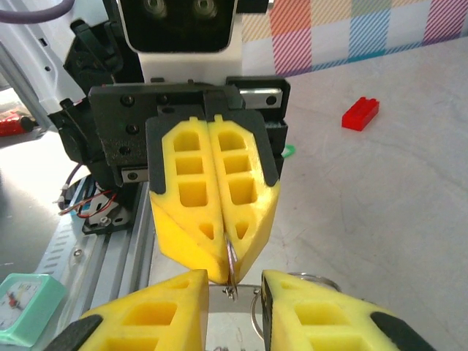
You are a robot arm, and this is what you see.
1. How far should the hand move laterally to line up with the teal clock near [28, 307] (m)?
0.197 to the left
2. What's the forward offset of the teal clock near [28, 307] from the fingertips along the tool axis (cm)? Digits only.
12.1
